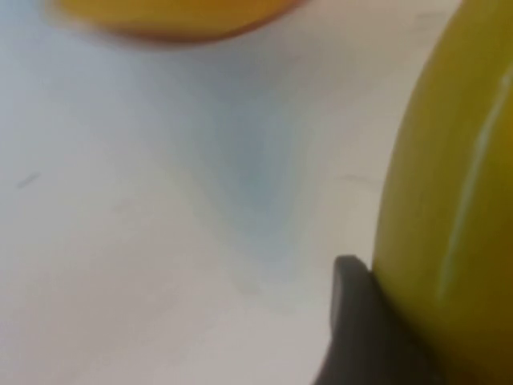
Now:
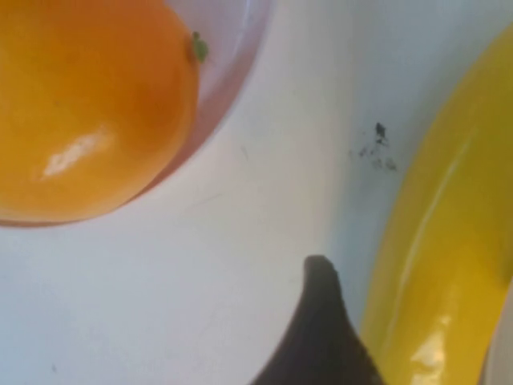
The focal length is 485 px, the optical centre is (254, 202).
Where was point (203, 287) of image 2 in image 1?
[290, 133]
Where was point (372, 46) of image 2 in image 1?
out of view
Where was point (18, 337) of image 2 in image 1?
[114, 168]
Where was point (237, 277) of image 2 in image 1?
[320, 126]
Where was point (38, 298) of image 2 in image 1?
[139, 135]
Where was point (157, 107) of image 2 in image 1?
out of view
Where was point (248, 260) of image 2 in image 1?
[330, 113]
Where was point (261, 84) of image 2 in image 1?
out of view
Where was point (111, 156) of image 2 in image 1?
out of view
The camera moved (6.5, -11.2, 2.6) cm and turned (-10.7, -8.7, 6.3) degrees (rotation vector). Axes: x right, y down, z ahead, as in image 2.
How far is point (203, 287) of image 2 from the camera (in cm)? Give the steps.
Match in image 1: (290, 133)
Lens distortion: small
Without the rotation = (290, 133) rotated by (10.7, 8.7, -6.3) degrees = (355, 26)
Parallax in y = 26 - 287 = -261 px
Pixels from centre = 26 - 202 = -176 px
Depth = (focal length · move down - pixels from centre · move ahead) / parallax = (485 · (-11.2) - (-176) · 2.6) / (-261) = (-5432 - (-457.6)) / (-261) = -4974.4 / (-261) = 19.1 cm
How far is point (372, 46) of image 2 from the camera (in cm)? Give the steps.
Match in image 1: out of view, so can't triangulate
Estimated depth ≈ 16.9 cm
